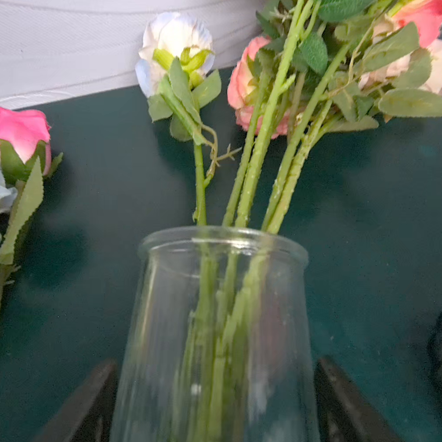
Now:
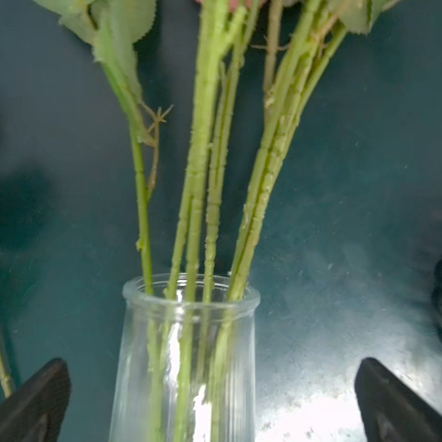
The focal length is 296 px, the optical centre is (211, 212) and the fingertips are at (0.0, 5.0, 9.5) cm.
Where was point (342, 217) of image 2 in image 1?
[340, 295]
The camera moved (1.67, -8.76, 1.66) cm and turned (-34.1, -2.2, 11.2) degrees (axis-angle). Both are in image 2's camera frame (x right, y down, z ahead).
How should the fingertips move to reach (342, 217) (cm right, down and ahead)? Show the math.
In image 1: (340, 295)
Lens distortion: small
Corrected for the turn = (340, 295) rotated by (34.1, 2.2, -11.2) degrees = (356, 84)
Disparity in y = 84 - 217 = -133 px
Pixels from centre = 84 - 212 = -128 px
Depth = (focal length * move down - pixels from centre * move ahead) / disparity = (296 * (-8.76) - (-128) * 1.66) / (-133) = (-2592.96 - (-212.48)) / (-133) = -2380.48 / (-133) = 17.9 cm
Right of the camera = (x - centre x) * depth / focal length = (342 - 211) * 17.9 / 296 = 7.9 cm
Down from the camera = (y - centre y) * depth / focal length = (217 - 212) * 17.9 / 296 = 0.3 cm
From the fingertips = (right, down, depth) - fingertips = (7.9, 0.3, 17.9) - (0.0, 5.0, 9.5) = (7.9, -4.7, 8.4) cm
Would closing now pinch that exact spot? no
